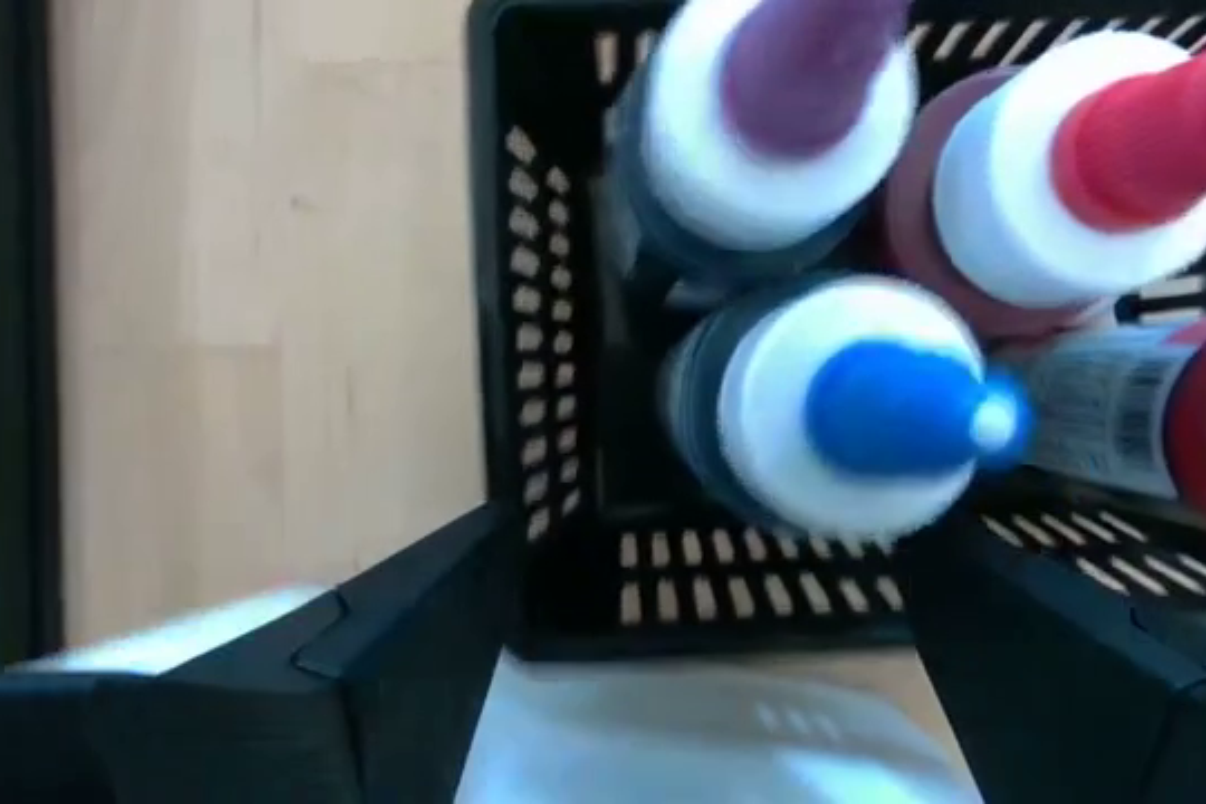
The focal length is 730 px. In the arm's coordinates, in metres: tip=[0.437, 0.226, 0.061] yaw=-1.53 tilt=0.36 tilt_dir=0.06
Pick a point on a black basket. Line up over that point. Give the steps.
Black basket: pixel (657, 579)
Spot straight below the gripper: (682, 492)
Error right in the picture ≈ -0.007 m
Error up in the picture ≈ -0.014 m
Picture right, in the arm's axes = (cos(yaw), sin(yaw)) = (cos(-1.53), sin(-1.53)) = (0.041, -0.999)
Picture up, in the arm's axes = (-sin(yaw), cos(yaw)) = (0.999, 0.041)
Move = error right × picture right + error up × picture up = -0.007 × (0.041, -0.999) + (-0.014) × (0.999, 0.041) = (-0.014, 0.006) m
Goal = tip + move = (0.437, 0.226) + (-0.014, 0.006) = (0.423, 0.232) m
Distance to move = √((-0.014)² + 0.006²) = 0.015 m
Lined up already (within 0.02 m)? 0.015 < 0.02, so yes
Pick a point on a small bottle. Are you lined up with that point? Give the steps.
Small bottle: pixel (836, 412)
Spot straight below the gripper: (682, 492)
Error right in the picture ≈ 0.009 m
Error up in the picture ≈ 0.019 m
Picture right, in the arm's axes = (cos(yaw), sin(yaw)) = (cos(-1.53), sin(-1.53)) = (0.041, -0.999)
Picture up, in the arm's axes = (-sin(yaw), cos(yaw)) = (0.999, 0.041)
Move = error right × picture right + error up × picture up = 0.009 × (0.041, -0.999) + 0.019 × (0.999, 0.041) = (0.019, -0.008) m
Goal = tip + move = (0.437, 0.226) + (0.019, -0.008) = (0.456, 0.218) m
Distance to move = √(0.019² + (-0.008)²) = 0.021 m
Lined up (within 0.02 m)? 0.021 ≥ 0.02, so no
